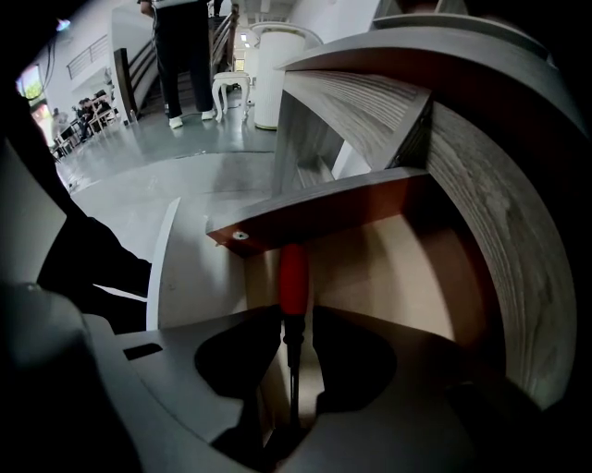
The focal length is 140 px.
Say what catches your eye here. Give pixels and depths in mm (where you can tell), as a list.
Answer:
- open drawer (408,278)
- screwdriver (292,273): 104 mm

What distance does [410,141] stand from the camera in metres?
0.069

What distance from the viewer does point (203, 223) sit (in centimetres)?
9.3

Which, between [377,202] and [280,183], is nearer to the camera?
[377,202]

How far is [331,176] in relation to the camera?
65.1cm

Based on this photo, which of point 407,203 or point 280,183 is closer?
point 407,203

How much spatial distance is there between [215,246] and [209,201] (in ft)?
2.971

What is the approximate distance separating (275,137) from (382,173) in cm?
100.2

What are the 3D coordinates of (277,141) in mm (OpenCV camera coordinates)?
(-87, -446, 570)

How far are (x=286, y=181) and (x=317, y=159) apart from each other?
22.1 centimetres

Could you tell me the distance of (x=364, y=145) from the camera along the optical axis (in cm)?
10.8

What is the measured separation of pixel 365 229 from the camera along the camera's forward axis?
124 millimetres

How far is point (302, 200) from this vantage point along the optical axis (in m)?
0.083

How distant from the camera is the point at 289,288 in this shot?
10.1 cm

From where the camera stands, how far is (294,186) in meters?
0.831

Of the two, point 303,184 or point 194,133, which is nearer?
point 303,184

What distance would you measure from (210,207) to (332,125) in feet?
2.884

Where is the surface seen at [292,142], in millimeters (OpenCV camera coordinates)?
(-19, -450, 584)
